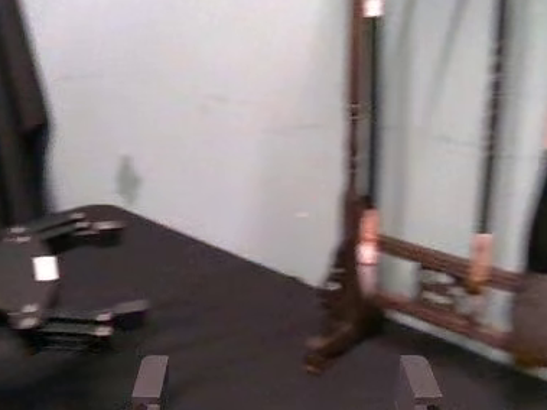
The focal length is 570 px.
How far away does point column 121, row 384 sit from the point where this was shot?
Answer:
approx. 17.8 inches
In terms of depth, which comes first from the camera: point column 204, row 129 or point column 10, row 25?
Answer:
point column 204, row 129
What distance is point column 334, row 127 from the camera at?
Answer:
approx. 20.5 inches
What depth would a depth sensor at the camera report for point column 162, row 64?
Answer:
approx. 26.7 inches
